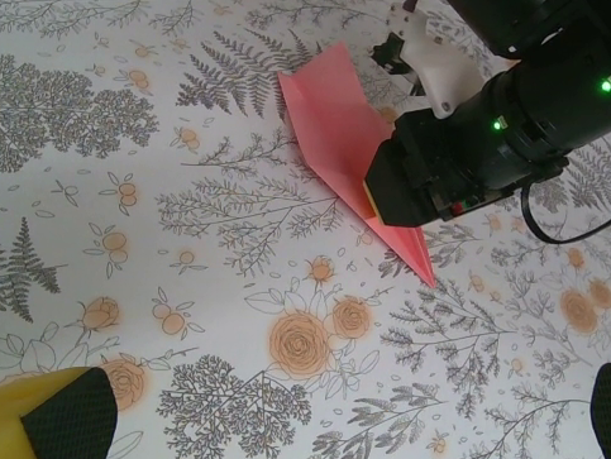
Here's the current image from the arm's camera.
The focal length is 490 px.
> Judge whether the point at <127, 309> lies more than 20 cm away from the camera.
yes
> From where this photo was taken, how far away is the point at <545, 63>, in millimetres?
Approximately 229 mm.
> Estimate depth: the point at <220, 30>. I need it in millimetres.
I'd say 415 mm.
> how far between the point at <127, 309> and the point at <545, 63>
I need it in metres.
They're about 0.259 m apart.
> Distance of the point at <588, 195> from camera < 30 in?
yes
